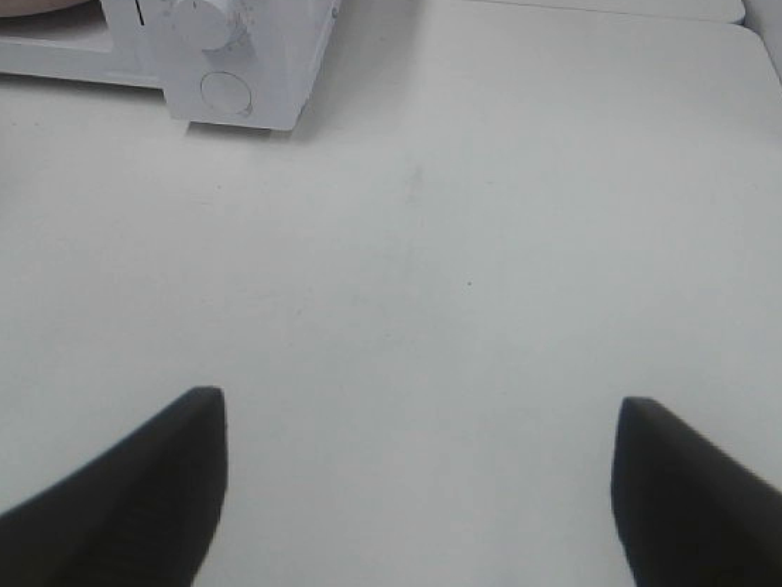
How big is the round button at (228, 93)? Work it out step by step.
True span ≈ 3.4 cm
Edges: (202, 93), (250, 93)
Span in pixels = 250 − 202 = 48 px
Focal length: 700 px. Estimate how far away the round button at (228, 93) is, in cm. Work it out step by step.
Depth = focal length × true span / span in pixels = 700 × 3.4 / 48 = 49.6 cm
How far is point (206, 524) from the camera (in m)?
0.107
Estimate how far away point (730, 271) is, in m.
0.458
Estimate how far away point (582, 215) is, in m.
0.486
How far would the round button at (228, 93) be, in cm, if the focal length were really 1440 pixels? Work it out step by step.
Depth = focal length × true span / span in pixels = 1440 × 3.4 / 48 = 102.0 cm
